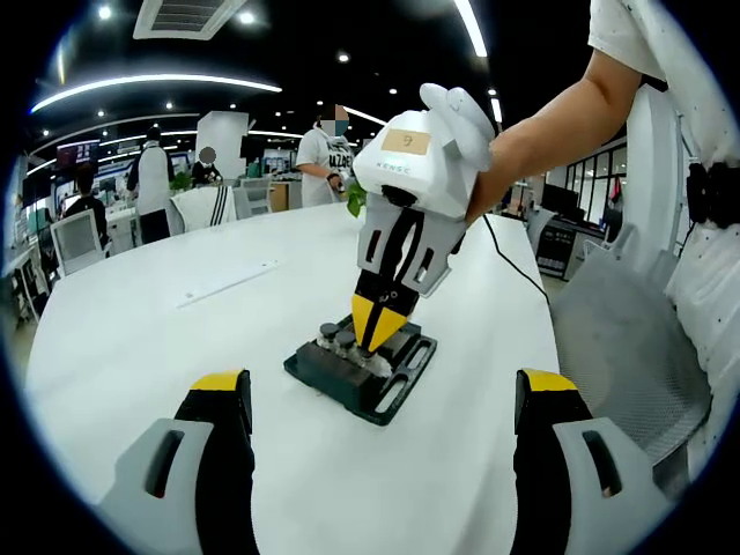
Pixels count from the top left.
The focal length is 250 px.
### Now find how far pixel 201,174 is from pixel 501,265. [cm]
410.0

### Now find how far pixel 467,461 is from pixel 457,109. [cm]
26.5

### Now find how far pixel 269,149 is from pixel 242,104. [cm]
150.0

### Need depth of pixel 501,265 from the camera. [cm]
65.9

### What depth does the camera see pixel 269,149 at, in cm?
512.8

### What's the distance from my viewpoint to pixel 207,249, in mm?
611

